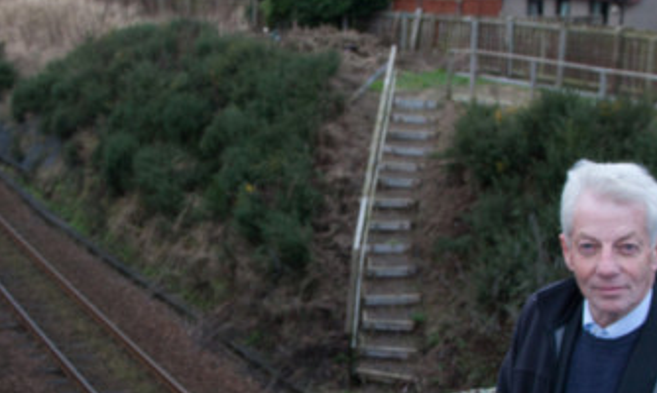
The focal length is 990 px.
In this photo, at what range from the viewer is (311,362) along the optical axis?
13.8 m

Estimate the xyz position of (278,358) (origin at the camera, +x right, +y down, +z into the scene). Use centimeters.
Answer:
(-71, 231, 1390)

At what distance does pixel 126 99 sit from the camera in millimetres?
22322

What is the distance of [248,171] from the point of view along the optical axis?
17112 mm

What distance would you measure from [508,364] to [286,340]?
12066 millimetres

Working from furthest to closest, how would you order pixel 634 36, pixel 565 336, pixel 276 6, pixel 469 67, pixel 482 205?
pixel 276 6 → pixel 469 67 → pixel 634 36 → pixel 482 205 → pixel 565 336

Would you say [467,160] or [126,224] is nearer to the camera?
[467,160]

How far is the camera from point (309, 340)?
1398cm

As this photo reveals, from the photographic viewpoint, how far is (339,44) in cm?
2332

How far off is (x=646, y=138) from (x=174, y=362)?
7061 mm

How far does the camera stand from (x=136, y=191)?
19780mm

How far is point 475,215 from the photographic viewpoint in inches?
564

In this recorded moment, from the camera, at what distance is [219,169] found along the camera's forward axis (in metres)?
18.7

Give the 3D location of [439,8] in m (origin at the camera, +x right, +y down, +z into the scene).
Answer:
(2.92, -4.93, 26.39)

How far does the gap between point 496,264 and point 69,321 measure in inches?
255

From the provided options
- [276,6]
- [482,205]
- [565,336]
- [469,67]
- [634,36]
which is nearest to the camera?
[565,336]

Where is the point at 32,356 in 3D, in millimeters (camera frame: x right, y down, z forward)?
(-4062, 2197, 13330)

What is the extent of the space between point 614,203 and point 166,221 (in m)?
16.6

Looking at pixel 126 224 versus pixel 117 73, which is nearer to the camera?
pixel 126 224

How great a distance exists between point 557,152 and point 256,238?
5.11m

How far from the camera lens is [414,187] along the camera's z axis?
16.4 m

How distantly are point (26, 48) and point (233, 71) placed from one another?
12213 mm

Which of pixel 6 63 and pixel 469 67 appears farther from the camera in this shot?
pixel 6 63
